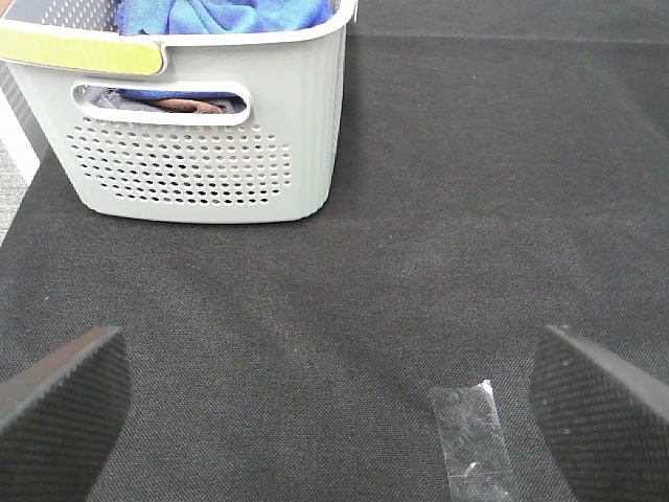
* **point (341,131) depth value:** 0.57 metres.
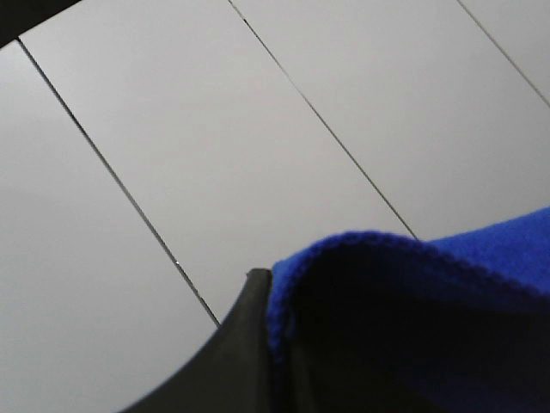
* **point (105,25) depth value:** 0.52 metres.
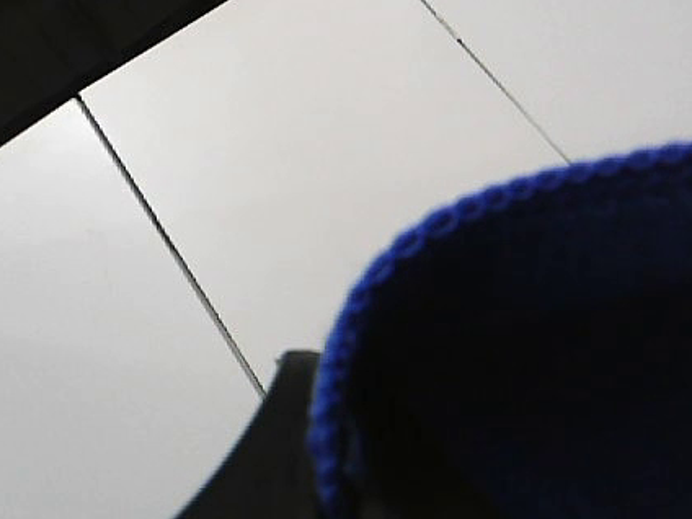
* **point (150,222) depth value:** 0.57 metres.
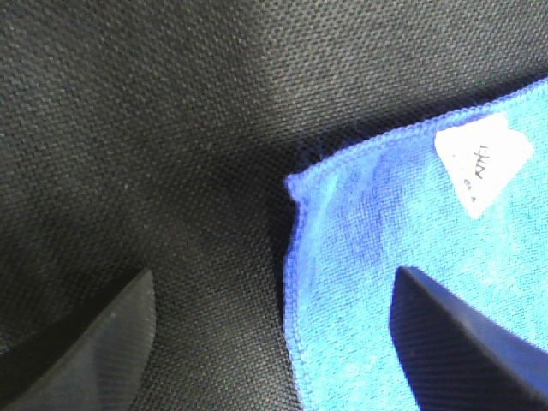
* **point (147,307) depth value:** 0.11 metres.
